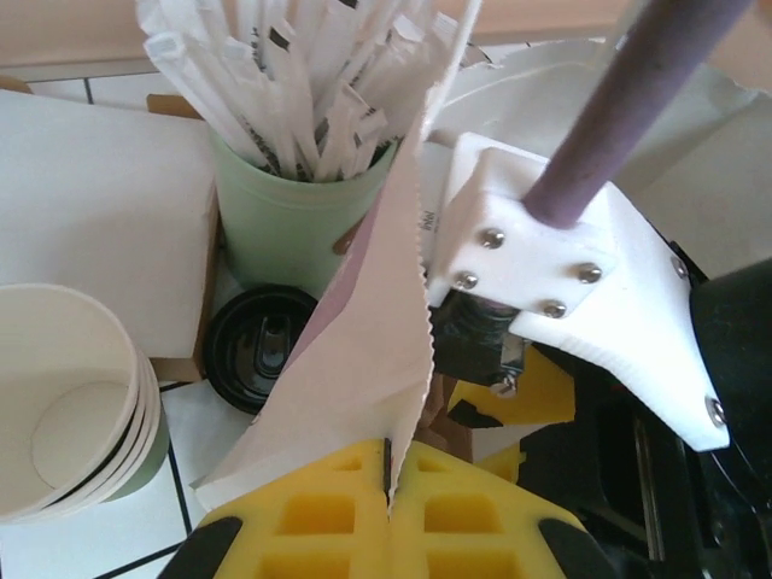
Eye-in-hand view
Which gripper side, left or right, should face the straw cup seen at (296, 229) for a sideways push, as the camera sees it?
left
Which of the cream cups seen at (66, 422) or the coffee seen at (257, 351) would come nearer the other if slid leftward in the camera's view?
the coffee
Fill the blank with left or right so the sentence is correct for the camera view: 'The gripper is not to the ___ of the cream cups seen at (66, 422).'
left
Which way should the camera pan to push the coffee seen at (257, 351) out of the frame as quickly as possible: right or left?
right
